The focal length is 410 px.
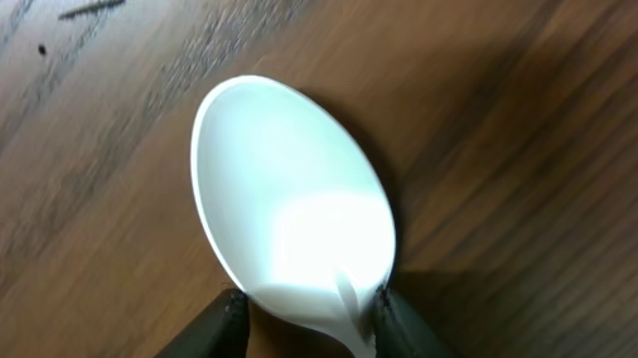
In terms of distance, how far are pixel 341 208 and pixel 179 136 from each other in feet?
0.132

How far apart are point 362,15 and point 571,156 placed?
0.202ft

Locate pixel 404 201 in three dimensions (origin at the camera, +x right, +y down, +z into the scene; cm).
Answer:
(2.0, 0.5, 10.0)

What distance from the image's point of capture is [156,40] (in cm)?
8.3

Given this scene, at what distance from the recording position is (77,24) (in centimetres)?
8.1

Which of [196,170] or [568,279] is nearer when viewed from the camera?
[196,170]

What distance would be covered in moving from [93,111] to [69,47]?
0.045 feet

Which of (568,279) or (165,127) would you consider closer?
(165,127)

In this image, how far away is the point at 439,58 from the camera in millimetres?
90

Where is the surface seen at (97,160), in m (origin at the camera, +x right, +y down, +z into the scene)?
(-0.050, -0.004, 0.090)

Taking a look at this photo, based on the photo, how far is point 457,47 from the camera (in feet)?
0.294

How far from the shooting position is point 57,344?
4.11 inches

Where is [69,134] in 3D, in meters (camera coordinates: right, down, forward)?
(-0.055, -0.010, 0.088)

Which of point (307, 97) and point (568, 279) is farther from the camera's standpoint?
point (568, 279)

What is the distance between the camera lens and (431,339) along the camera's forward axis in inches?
2.74

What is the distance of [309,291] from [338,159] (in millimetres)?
34

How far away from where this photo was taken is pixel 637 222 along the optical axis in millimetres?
109

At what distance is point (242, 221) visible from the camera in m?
0.096

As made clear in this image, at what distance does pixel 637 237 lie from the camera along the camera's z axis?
0.110 m

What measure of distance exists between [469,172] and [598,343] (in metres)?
0.069
